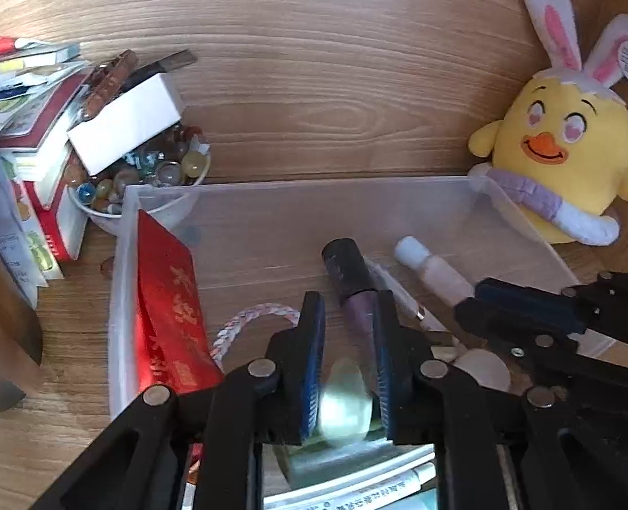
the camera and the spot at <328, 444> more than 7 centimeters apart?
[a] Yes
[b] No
a
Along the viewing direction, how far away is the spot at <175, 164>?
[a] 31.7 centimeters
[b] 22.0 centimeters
b
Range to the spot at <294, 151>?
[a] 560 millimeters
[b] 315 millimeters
b
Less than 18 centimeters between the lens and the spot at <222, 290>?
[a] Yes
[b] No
b
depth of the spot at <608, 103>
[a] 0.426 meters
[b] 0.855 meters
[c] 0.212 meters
c
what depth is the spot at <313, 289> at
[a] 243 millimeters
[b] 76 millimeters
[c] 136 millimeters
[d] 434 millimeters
a
